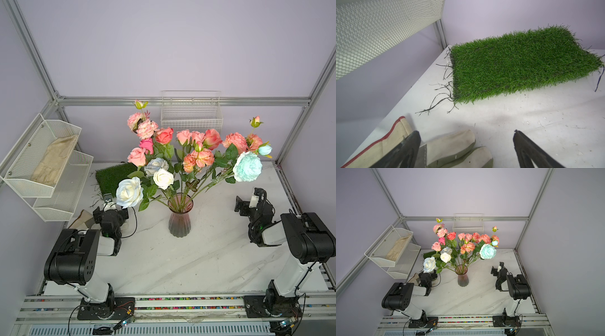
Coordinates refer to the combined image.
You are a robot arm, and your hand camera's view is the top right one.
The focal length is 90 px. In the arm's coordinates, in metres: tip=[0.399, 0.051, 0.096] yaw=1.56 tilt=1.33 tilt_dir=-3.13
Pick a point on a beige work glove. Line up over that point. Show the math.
Beige work glove: at (452, 143)
Where the gripper would land: (473, 153)
Gap right in the image ~ -0.031 m
Gap up in the image ~ 0.012 m
Image right, in the arm's axes = (cos(yaw), sin(yaw)) = (cos(1.56), sin(1.56)) = (0.011, 1.000)
Image up, in the arm's axes = (-sin(yaw), cos(yaw)) = (-1.000, 0.011)
Move = gap right * image right + gap up * image up = -0.031 * (0.011, 1.000) + 0.012 * (-1.000, 0.011) = (-0.012, -0.031) m
New position = tip + move = (0.399, 0.051) + (-0.012, -0.031) = (0.387, 0.020) m
Distance to move = sqrt((-0.012)**2 + (-0.031)**2) = 0.033 m
Lined up to begin with (within 0.02 m)? 0.033 >= 0.02, so no
